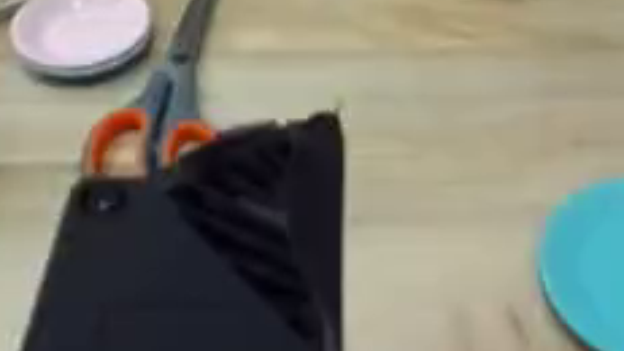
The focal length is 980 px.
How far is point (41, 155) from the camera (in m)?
0.52
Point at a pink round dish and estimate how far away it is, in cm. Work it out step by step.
Location: (85, 22)
Opposite edges: (12, 25), (149, 25)
Size in pixels = 149 − 12 = 137 px
Real size ≈ 8.0 cm
Distance = focal length × real size ÷ size in pixels = 980 × 8.0 ÷ 137 = 57.2 cm
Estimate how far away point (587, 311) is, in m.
0.44
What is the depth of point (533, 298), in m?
0.45
